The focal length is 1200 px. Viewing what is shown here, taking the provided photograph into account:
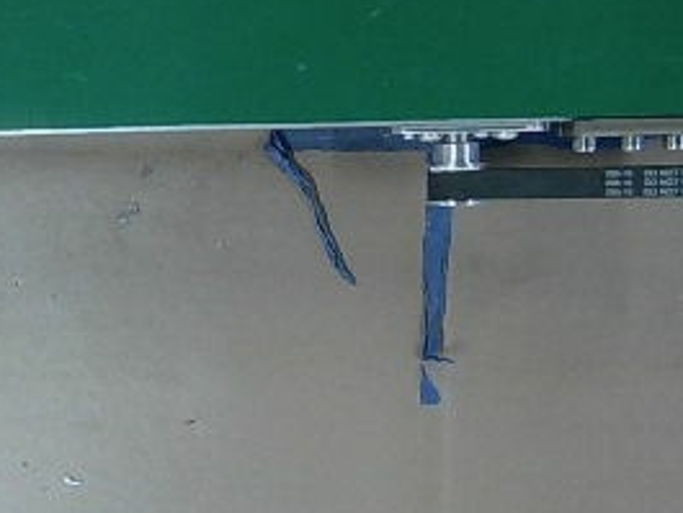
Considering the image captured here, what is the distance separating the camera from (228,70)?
1.252ft

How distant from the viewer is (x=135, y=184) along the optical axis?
454mm

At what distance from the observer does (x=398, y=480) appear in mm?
465

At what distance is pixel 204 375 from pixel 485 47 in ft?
0.548

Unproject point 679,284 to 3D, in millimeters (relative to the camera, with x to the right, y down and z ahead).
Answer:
(126, 11, 462)

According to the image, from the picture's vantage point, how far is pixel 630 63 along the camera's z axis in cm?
38.5

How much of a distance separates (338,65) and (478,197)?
6.8 cm

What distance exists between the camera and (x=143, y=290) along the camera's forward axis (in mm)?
457

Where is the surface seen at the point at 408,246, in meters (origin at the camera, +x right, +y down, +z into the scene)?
(0.025, -0.004, 0.459)

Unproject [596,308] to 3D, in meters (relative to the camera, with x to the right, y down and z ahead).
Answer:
(0.096, 0.020, 0.462)

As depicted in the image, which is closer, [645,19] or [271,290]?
[645,19]

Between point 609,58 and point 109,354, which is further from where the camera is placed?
point 109,354

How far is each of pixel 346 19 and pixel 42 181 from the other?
0.472 feet

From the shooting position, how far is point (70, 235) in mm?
455

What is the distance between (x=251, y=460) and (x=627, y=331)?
5.95 inches

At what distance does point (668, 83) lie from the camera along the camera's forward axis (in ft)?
1.265

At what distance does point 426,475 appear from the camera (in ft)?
1.526

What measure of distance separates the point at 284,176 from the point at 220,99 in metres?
0.079

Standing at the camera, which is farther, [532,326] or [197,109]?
[532,326]

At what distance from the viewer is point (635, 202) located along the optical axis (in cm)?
46.0

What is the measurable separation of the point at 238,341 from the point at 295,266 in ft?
0.119
